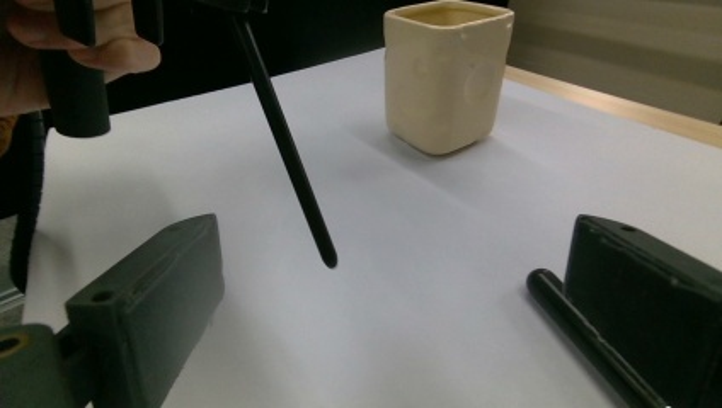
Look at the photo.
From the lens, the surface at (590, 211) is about 25.7 centimeters away.
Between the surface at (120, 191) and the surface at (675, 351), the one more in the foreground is the surface at (675, 351).
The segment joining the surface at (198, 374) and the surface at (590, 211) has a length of 26.4 centimeters.
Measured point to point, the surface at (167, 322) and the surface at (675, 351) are 9.1 centimeters apart.
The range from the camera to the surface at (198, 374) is 18.1 centimeters.
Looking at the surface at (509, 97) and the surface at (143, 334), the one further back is the surface at (509, 97).
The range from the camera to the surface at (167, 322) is 6.7 centimeters.
